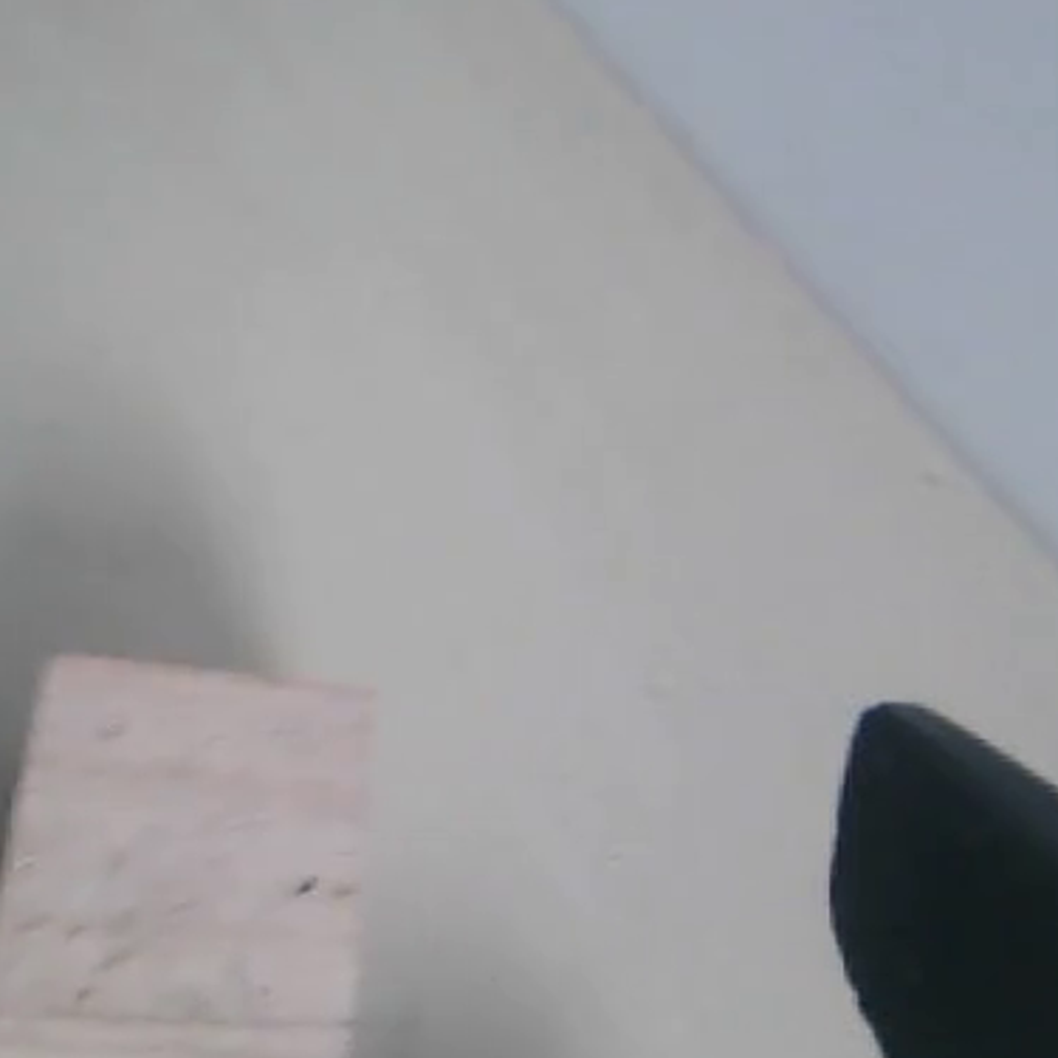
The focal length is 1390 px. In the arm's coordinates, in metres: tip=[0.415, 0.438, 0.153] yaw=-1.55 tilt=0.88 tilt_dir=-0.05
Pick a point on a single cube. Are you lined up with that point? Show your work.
Single cube: at (179, 907)
Spot straight below the gripper: (240, 984)
Error right in the picture ~ -0.011 m
Error up in the picture ~ 0.011 m
Picture right, in the arm's axes = (cos(yaw), sin(yaw)) = (cos(-1.55), sin(-1.55)) = (0.021, -1.000)
Picture up, in the arm's axes = (-sin(yaw), cos(yaw)) = (1.000, 0.021)
Move = error right * picture right + error up * picture up = -0.011 * (0.021, -1.000) + 0.011 * (1.000, 0.021) = (0.011, 0.011) m
Target = tip + move = (0.415, 0.438) + (0.011, 0.011) = (0.426, 0.449) m
Distance to move = sqrt(0.011**2 + 0.011**2) = 0.016 m
Lined up (within 0.02 m)? 0.016 < 0.02, so yes
